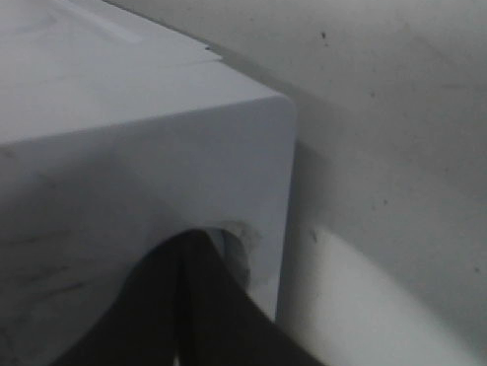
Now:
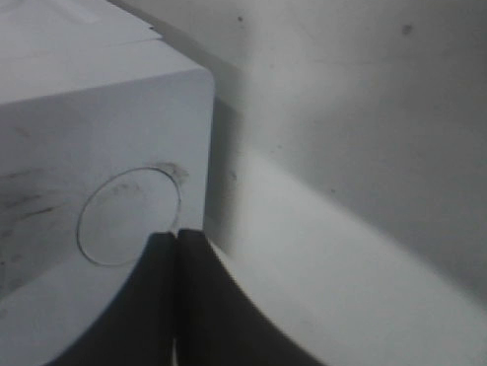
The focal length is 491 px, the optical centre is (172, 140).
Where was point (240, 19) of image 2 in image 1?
[323, 35]
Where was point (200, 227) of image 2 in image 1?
[271, 303]
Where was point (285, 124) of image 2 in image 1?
[394, 171]
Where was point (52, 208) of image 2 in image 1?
[84, 283]
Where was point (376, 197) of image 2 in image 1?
out of view
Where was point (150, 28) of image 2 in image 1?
[206, 48]
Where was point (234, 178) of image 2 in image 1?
[311, 237]
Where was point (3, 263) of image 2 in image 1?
[15, 360]
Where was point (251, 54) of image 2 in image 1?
[342, 80]
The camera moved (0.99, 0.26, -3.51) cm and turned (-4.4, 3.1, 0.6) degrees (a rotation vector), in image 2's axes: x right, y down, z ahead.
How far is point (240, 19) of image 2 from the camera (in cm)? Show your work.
Match in image 1: (323, 35)
Lens distortion: small
Corrected for the turn = (323, 35) rotated by (4.4, -3.1, -0.6) degrees = (296, -5)
Shift in x = 296 - 240 = 56 px
Pixels from centre = 296 - 172 = 124 px
Depth = (focal length · move right - pixels from centre · move ahead) / shift = (491 · 0.99 - 124 · (-3.51)) / 56 = (486.09 - (-435.24)) / 56 = 921.33 / 56 = 16.5 cm
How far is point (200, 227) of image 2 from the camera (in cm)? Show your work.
Match in image 1: (271, 303)
Lens distortion: small
Corrected for the turn = (271, 303) rotated by (4.4, -3.1, -0.6) degrees = (243, 260)
Shift in x = 243 - 200 = 43 px
Pixels from centre = 243 - 172 = 71 px
Depth = (focal length · move right - pixels from centre · move ahead) / shift = (491 · 0.99 - 71 · (-3.51)) / 43 = (486.09 - (-249.21)) / 43 = 735.3 / 43 = 17.1 cm
